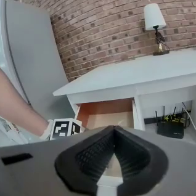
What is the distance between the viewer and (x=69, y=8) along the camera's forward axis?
68.8cm

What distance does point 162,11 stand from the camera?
17.37 inches

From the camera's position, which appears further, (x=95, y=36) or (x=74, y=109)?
(x=95, y=36)

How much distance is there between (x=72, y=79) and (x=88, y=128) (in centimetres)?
72.6

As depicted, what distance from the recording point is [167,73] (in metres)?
0.218

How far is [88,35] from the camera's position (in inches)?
30.37

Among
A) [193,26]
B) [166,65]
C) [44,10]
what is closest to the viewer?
[166,65]

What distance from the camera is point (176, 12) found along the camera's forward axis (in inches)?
15.52

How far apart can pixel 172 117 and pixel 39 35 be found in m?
1.521

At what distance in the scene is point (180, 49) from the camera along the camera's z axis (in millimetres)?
541

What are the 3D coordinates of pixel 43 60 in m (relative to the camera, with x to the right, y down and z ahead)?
(-0.491, -0.310, 0.735)

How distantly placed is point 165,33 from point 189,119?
86.9 centimetres

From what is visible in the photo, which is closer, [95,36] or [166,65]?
[166,65]

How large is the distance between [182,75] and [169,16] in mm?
721

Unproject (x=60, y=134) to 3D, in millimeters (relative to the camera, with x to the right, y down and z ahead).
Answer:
(-102, 99, 246)

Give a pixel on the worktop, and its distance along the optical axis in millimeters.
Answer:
[161,70], 254 millimeters

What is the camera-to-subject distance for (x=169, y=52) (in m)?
0.531

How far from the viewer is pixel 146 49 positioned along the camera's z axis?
0.656m
